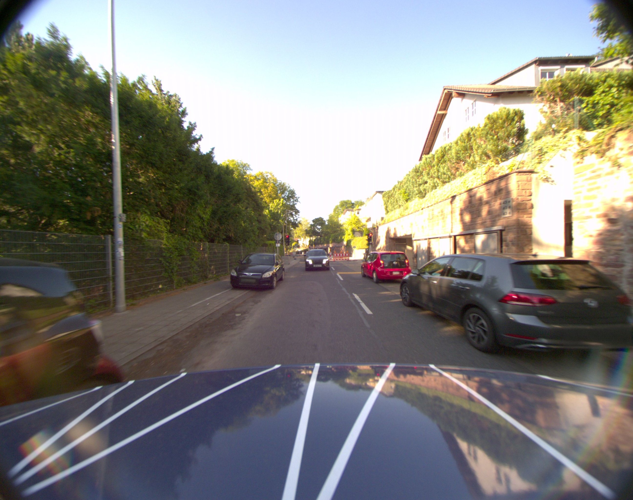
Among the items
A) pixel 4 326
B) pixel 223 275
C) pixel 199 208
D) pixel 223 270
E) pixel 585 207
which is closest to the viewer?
pixel 4 326

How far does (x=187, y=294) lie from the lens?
839 cm

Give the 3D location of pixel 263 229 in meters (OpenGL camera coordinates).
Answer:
(-5.39, 2.23, -22.08)

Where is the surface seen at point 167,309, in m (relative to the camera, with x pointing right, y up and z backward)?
(-4.27, -1.61, -6.30)

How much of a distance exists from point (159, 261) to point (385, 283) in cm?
930

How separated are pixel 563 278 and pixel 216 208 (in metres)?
12.1

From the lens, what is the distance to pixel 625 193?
4411mm

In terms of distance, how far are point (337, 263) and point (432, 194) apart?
13.6m

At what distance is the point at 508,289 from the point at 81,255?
29.7 ft

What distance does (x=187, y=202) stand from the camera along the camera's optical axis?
8.91 m

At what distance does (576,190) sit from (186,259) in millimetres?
12487

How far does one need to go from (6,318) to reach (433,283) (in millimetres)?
5395

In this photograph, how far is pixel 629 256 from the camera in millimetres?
4442

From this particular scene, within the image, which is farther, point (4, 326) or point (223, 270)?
point (223, 270)

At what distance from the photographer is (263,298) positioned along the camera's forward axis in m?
8.02

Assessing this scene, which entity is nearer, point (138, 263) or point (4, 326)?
point (4, 326)

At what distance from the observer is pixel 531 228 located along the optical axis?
276 inches

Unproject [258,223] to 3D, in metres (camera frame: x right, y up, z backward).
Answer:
(-5.73, 2.75, -21.54)

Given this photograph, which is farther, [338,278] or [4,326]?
[338,278]

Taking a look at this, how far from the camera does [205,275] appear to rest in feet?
34.6

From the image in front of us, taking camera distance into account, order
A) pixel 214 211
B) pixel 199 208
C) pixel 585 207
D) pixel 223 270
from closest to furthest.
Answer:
pixel 585 207 → pixel 199 208 → pixel 214 211 → pixel 223 270

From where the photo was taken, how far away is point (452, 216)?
10.4m

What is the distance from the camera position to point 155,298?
7465 mm
